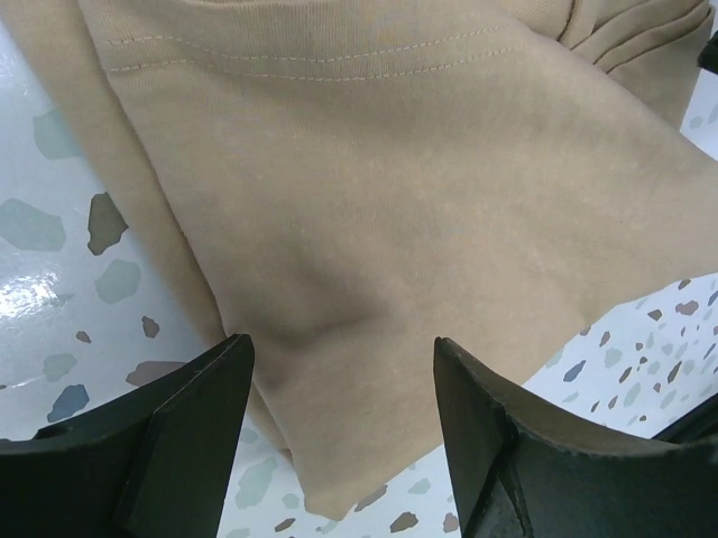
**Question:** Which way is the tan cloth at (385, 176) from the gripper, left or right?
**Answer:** right

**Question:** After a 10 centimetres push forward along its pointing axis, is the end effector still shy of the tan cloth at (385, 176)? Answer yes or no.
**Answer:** no

